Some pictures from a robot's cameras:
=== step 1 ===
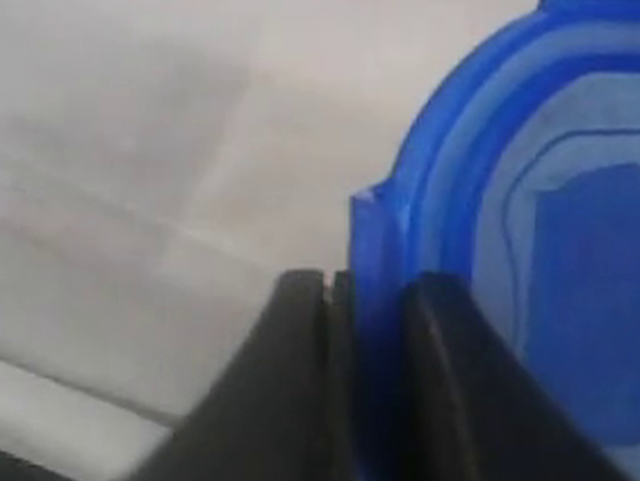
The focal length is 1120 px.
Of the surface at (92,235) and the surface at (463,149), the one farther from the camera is the surface at (92,235).
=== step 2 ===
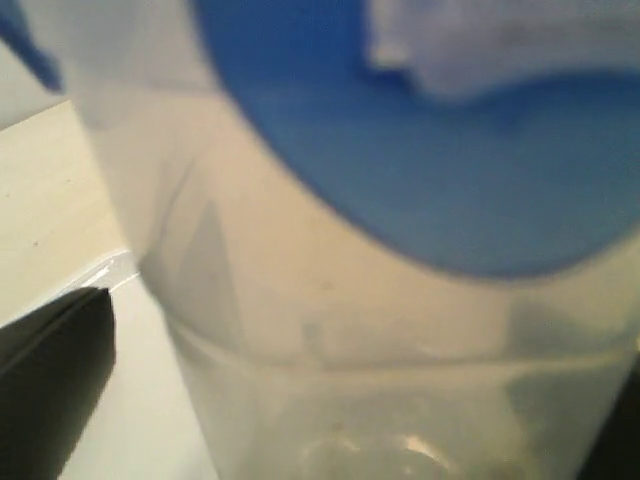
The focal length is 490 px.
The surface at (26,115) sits 457 millimeters from the camera.
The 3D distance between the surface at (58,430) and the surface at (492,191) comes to 231 millimeters.
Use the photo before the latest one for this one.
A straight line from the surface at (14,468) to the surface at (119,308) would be 95 millimeters long.
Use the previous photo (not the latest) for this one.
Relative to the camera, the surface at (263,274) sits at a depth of 467 millimeters.
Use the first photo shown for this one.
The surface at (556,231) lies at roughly 144 millimeters from the camera.
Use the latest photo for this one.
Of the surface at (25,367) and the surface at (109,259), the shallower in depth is the surface at (25,367).
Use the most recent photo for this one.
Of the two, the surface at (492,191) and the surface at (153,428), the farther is the surface at (492,191).
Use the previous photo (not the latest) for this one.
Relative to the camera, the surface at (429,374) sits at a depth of 99 millimeters.
